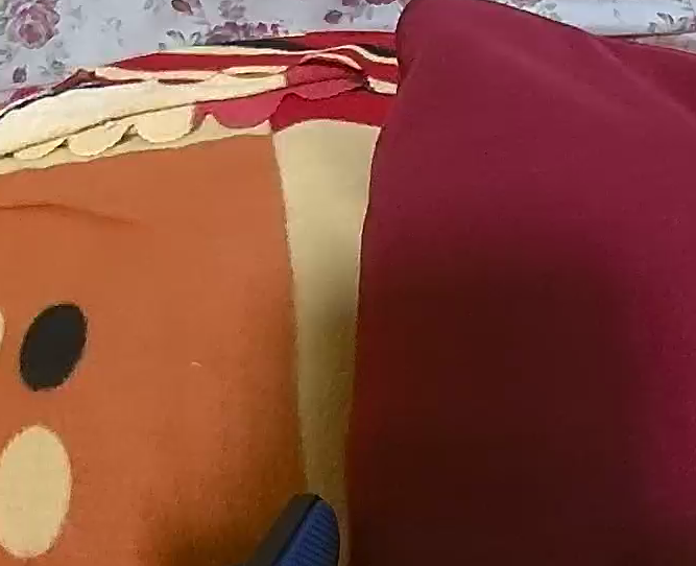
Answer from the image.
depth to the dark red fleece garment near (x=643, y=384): 113 mm
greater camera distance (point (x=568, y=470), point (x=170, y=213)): point (x=170, y=213)
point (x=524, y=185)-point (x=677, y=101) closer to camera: point (x=524, y=185)
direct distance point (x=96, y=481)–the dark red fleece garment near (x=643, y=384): 139 mm
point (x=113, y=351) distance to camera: 190 mm
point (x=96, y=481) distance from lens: 159 mm
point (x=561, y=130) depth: 157 mm
